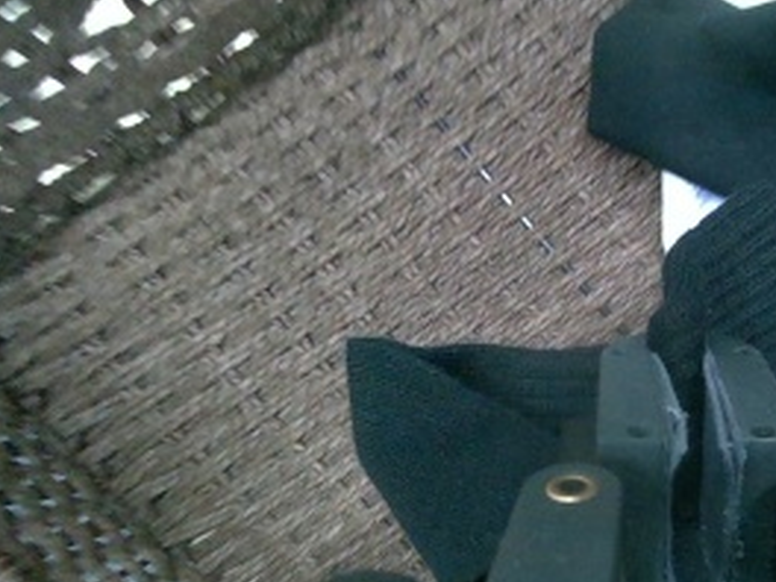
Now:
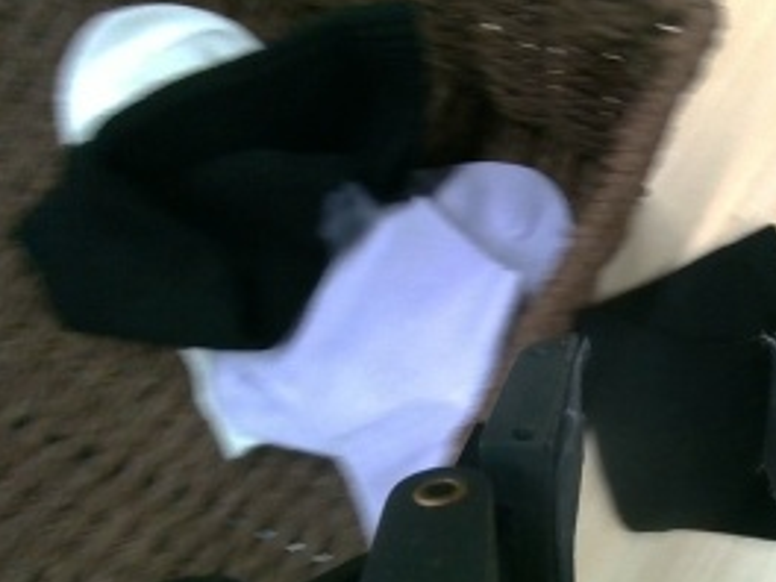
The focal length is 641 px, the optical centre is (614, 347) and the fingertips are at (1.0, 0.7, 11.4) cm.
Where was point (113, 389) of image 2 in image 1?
[582, 195]
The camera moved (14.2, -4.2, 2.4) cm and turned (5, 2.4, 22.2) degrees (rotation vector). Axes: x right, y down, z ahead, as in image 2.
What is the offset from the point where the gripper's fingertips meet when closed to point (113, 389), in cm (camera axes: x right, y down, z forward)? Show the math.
In image 1: (582, 195)
Lens distortion: small
Without the rotation = (582, 195) rotated by (-5, -2.4, -22.2) degrees = (512, 279)
Disparity in x = 512 − 113 = 399 px
Pixels from centre = 512 − 614 = -102 px
Depth = (focal length × move right − pixels from centre × move ahead) / disparity = (641 × 14.2 − (-102) × 2.4) / 399 = (9102.2 − (-244.8)) / 399 = 9347 / 399 = 23.4 cm
Right of the camera ≈ -18.6 cm
Down from the camera ≈ 1.6 cm
From the fingertips = (right, down, depth) − fingertips = (-18.6, 1.6, 23.4) − (1.0, 0.7, 11.4) = (-19.6, 0.9, 12.0) cm
Would closing now pinch that exact spot? no
